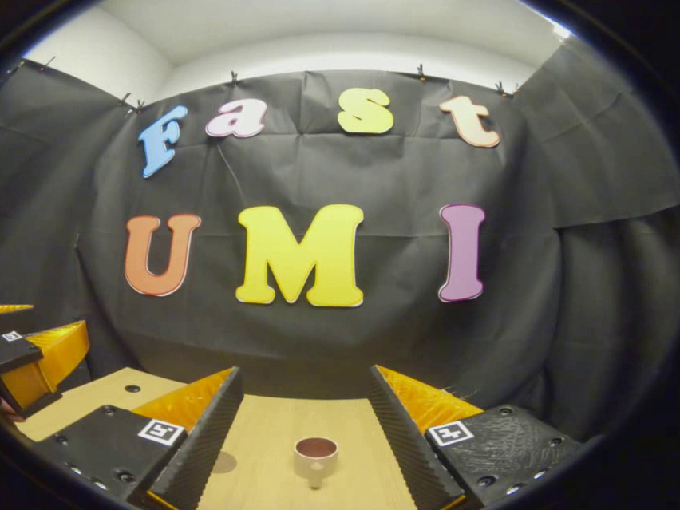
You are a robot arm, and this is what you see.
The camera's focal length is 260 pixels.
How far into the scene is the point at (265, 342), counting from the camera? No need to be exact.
70 cm
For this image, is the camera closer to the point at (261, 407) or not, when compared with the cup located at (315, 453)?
no
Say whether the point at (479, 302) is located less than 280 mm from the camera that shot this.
no
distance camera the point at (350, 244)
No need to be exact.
73 cm
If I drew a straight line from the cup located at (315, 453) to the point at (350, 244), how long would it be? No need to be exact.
59 cm
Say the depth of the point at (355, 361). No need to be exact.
70 cm
